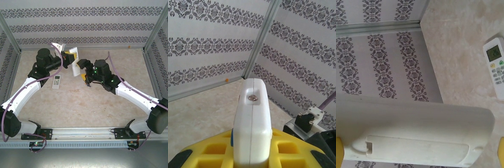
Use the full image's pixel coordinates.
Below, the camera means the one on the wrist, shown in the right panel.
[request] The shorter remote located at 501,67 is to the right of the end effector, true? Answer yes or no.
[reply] Yes
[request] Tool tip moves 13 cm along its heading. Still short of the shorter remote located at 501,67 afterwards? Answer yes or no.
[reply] Yes
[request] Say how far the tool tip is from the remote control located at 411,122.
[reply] approx 0.6 in
